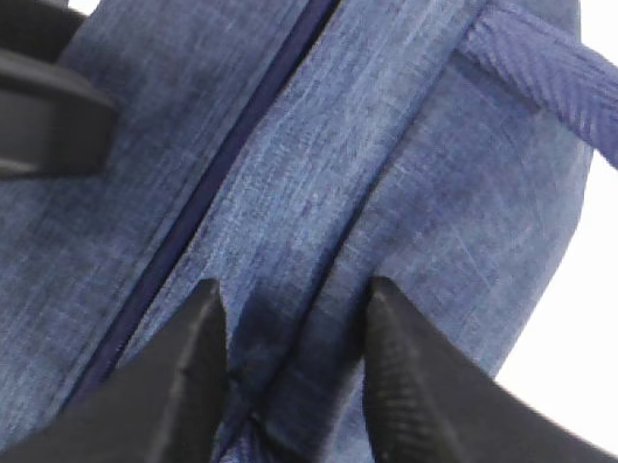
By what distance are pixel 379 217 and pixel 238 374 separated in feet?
0.137

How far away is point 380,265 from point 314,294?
0.046 feet

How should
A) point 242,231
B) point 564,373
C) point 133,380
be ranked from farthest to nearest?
point 564,373, point 242,231, point 133,380

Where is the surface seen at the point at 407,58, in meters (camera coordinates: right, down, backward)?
(0.018, -0.032, -0.105)

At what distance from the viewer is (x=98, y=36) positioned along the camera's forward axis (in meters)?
0.119

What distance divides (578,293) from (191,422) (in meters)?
0.252

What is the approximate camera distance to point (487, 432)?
0.229 feet

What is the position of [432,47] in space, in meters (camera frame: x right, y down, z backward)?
(0.023, -0.034, -0.104)

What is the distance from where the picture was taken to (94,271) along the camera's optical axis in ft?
0.398

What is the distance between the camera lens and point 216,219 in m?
0.112

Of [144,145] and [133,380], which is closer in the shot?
[133,380]

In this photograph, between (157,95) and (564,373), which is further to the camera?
(564,373)

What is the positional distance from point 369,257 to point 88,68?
0.234 feet

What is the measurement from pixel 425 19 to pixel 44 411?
0.109m

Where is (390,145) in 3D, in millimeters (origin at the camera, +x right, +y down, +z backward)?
(15, -16, -106)

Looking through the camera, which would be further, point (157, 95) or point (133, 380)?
point (157, 95)

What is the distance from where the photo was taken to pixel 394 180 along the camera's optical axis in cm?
10.9

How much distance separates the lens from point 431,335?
0.095 metres

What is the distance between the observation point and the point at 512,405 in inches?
3.02

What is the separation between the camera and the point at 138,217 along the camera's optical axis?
0.120 metres

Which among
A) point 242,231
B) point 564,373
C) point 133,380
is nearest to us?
point 133,380

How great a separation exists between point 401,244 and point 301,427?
0.041 meters

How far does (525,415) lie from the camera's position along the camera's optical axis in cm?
7.4
